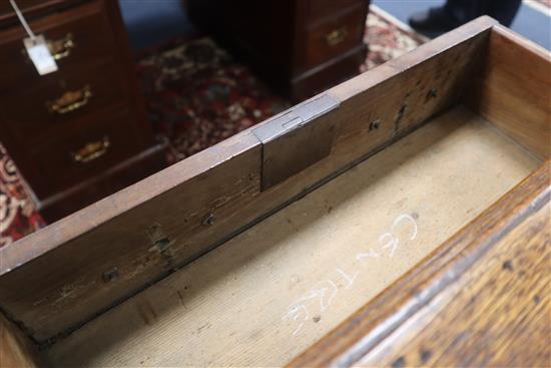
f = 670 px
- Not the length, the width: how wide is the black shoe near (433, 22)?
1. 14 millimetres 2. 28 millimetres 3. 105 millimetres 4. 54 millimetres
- 3.
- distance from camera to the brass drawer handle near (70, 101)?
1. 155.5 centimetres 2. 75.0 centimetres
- 1.
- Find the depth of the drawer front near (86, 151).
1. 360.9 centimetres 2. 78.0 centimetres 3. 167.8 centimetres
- 3.
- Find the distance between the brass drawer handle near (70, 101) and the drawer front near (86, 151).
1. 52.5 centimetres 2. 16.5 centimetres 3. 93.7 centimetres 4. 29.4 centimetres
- 2.
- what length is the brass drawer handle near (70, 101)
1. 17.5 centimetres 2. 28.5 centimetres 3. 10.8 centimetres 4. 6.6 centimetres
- 3.
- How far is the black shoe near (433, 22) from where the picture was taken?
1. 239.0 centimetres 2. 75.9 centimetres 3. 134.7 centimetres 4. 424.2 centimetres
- 1.
